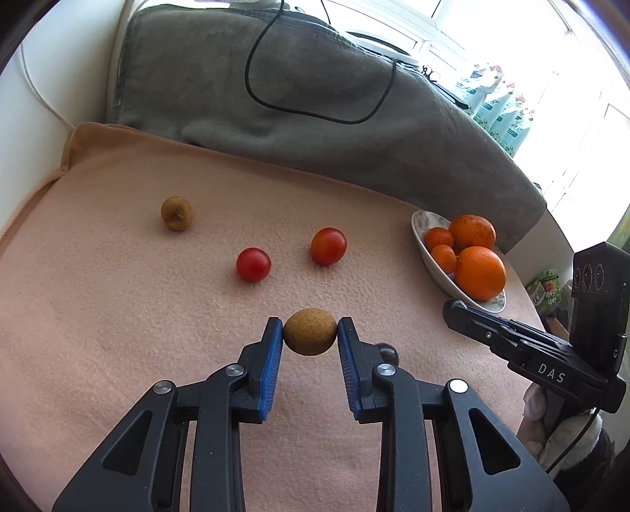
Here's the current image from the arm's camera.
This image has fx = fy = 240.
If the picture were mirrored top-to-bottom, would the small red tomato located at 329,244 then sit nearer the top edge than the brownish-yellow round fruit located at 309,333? no
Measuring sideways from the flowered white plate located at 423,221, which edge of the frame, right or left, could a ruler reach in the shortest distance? right
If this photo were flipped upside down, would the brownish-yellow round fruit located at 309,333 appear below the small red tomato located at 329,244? no
